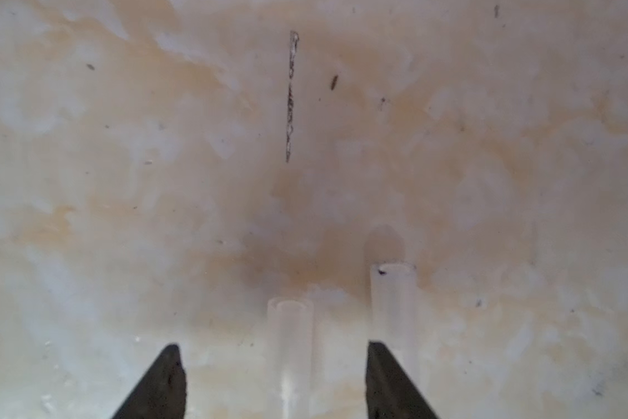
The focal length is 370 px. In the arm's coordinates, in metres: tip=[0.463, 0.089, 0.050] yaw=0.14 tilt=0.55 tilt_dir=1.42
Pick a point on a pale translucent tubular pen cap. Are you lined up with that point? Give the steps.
Pale translucent tubular pen cap: at (288, 343)
Going straight down, the gripper lands at: (259, 322)
Gap right in the picture ≈ 0.010 m
Gap up in the picture ≈ -0.007 m
Picture right, in the arm's axes = (cos(yaw), sin(yaw)) = (cos(0.14), sin(0.14)) = (0.990, 0.140)
Picture up, in the arm's axes = (-sin(yaw), cos(yaw)) = (-0.140, 0.990)
Move = gap right × picture right + gap up × picture up = 0.010 × (0.990, 0.140) + (-0.007) × (-0.140, 0.990) = (0.011, -0.006) m
New position = tip + move = (0.463, 0.089) + (0.011, -0.006) = (0.474, 0.083) m
Length of the move = √(0.011² + (-0.006)²) = 0.013 m
Lined up (within 0.02 m)? 0.013 < 0.02, so yes
